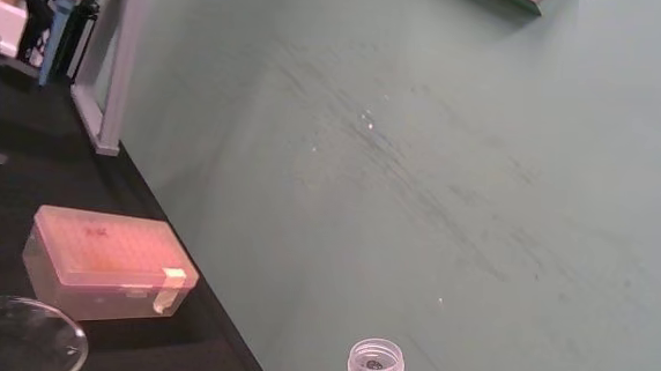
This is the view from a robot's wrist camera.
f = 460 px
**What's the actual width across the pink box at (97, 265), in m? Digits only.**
0.094

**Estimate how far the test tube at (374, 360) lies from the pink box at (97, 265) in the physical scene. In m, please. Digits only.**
0.297

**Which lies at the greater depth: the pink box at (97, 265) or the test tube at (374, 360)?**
pink box

